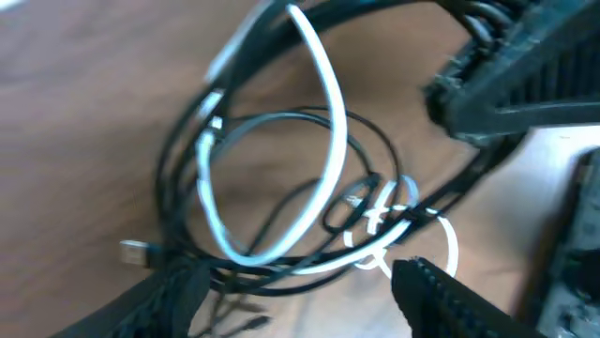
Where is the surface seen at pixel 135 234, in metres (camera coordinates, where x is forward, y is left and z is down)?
(0.305, 0.169, 0.066)

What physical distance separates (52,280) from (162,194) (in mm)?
120

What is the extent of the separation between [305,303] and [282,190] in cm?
12.1

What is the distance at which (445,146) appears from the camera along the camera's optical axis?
40.0cm

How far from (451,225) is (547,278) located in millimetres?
111

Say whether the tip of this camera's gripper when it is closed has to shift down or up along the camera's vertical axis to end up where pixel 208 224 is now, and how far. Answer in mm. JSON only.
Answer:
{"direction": "down", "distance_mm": 24}

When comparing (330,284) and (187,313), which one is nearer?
(187,313)

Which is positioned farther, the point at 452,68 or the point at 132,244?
the point at 132,244

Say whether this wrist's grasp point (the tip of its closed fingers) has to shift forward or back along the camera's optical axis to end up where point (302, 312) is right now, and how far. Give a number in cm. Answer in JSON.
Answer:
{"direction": "forward", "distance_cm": 20.1}

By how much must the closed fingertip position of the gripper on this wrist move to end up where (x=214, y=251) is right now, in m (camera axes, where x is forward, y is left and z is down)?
(0.213, 0.089, 0.049)

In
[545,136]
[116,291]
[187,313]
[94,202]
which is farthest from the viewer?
[545,136]

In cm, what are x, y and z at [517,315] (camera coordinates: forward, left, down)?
(32.0, -22.8, 15.6)

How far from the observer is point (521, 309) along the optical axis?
1.063 feet

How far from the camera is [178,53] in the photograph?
1.333ft

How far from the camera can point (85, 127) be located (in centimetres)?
34.5

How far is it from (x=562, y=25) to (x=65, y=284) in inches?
14.96

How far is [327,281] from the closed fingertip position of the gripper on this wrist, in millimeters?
232

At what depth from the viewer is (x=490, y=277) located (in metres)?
0.335

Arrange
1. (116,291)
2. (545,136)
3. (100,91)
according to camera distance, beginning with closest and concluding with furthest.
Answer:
(116,291) → (100,91) → (545,136)

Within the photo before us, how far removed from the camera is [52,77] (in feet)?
1.204

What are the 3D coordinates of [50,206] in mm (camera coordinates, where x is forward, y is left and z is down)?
(305, 256, 37)

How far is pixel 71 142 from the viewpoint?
13.24 inches

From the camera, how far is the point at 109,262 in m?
0.291

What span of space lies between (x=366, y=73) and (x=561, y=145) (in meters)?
0.295

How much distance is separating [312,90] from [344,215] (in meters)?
0.174

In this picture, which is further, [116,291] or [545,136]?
[545,136]

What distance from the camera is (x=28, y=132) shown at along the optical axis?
1.095ft
